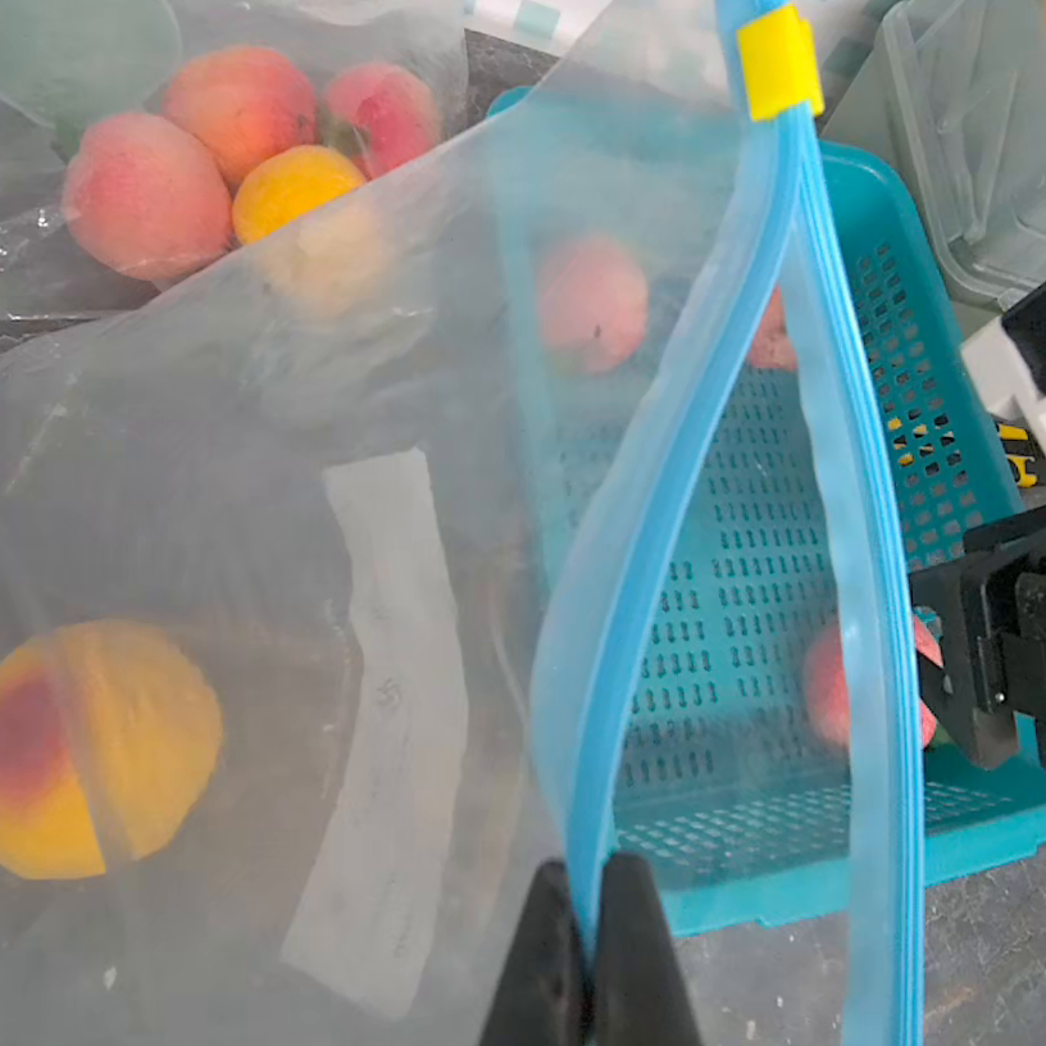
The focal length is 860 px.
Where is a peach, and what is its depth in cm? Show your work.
Location: (145, 190)
Opposite edges: (72, 233), (213, 162)
Span in the image = √((213 − 72)² + (233 − 162)²) = 158 px
Physical span ≈ 6.6 cm
Depth = focal length × physical span ÷ span in the image = 860 × 6.6 ÷ 158 = 35.9 cm
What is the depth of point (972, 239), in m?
0.498
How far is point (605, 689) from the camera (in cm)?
9.3
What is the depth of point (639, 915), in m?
0.083
